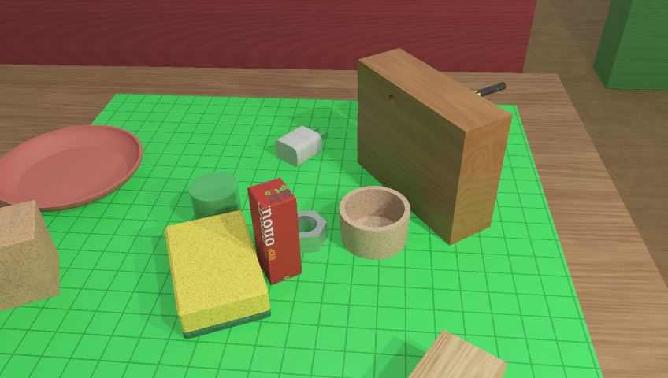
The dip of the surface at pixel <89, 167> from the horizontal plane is 0 deg.
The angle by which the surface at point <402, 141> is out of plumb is 0 deg.
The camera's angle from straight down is 52 deg.
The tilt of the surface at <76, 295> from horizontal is 0 deg.
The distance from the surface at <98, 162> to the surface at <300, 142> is 20.0 cm.
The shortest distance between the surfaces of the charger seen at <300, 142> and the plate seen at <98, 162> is 12.6 cm.
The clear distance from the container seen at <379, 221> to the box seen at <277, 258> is 4.2 cm.
